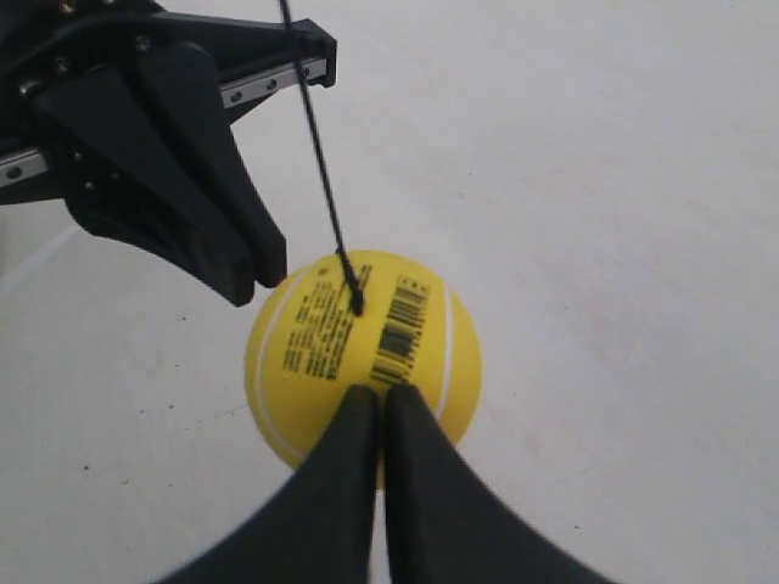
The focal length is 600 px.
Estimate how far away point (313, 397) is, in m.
0.118
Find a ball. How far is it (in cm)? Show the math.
Location: (312, 349)
Edges: (245, 371), (476, 336)
Size in pixels = √((476 − 245)² + (371 − 336)²) = 234 px
Real size ≈ 4.9 cm
Distance from the camera = focal length × real size ÷ size in pixels = 600 × 4.9 ÷ 234 = 12.6 cm
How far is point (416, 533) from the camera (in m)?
0.069
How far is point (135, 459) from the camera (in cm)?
26.7
